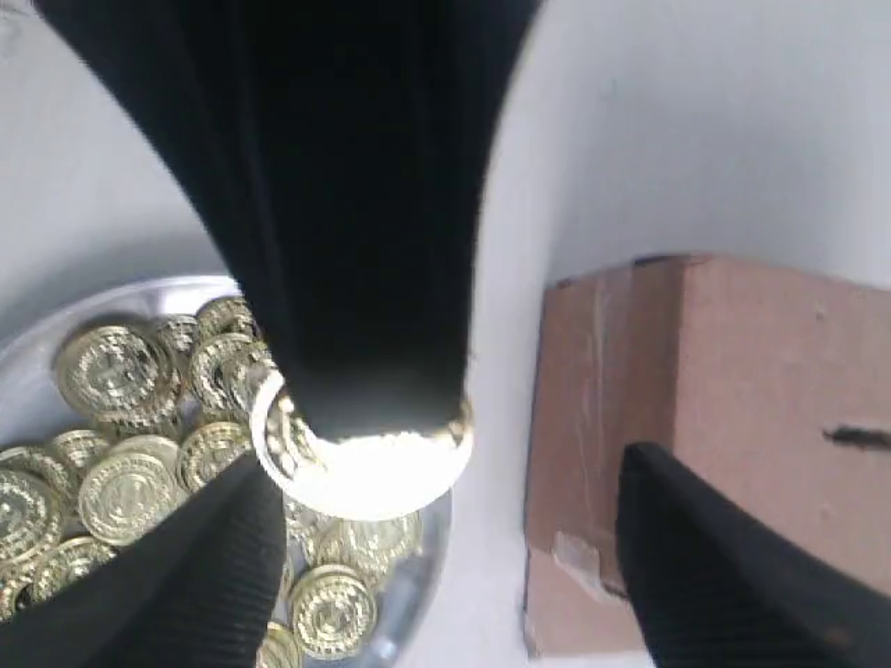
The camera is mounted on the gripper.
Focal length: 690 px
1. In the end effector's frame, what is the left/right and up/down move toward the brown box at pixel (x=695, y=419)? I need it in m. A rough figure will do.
You'd move 0.09 meters to the right and 0.05 meters down.
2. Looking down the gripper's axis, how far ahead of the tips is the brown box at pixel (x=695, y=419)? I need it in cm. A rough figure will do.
Around 11 centimeters forward.
